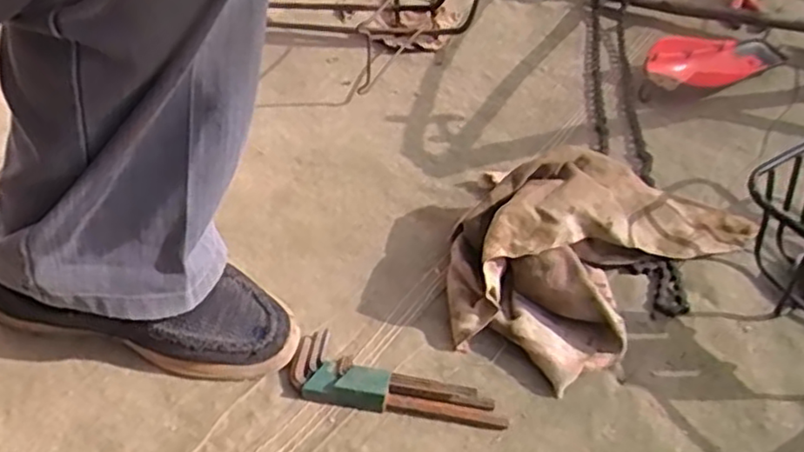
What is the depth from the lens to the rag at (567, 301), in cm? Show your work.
Opposite edges: (455, 346), (757, 226)
Real span across the view ~ 29.9 cm
Apparent span = sqrt((757 - 455)**2 + (346 - 226)**2) = 325 px
Focal length ~ 680 px
Depth = focal length * real span / apparent span = 680 * 29.9 / 325 = 62.6 cm
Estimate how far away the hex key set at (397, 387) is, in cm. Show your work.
Opposite edges: (299, 344), (508, 428)
Real span across the view ~ 18.2 cm
Apparent span = sqrt((508 - 299)**2 + (428 - 344)**2) = 225 px
Depth = focal length * real span / apparent span = 680 * 18.2 / 225 = 55.0 cm
